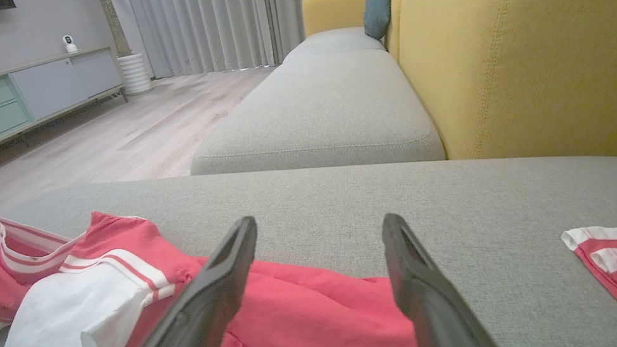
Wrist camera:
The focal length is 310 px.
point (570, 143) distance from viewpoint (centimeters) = 51.1
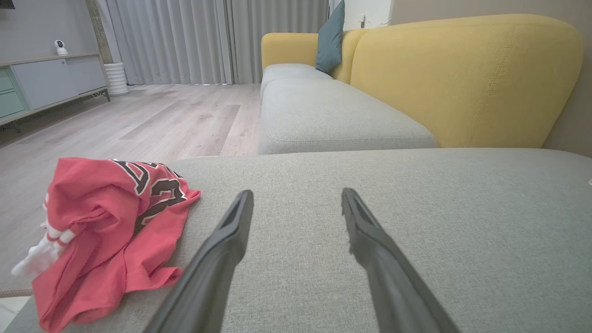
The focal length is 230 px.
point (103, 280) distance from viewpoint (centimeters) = 19.3
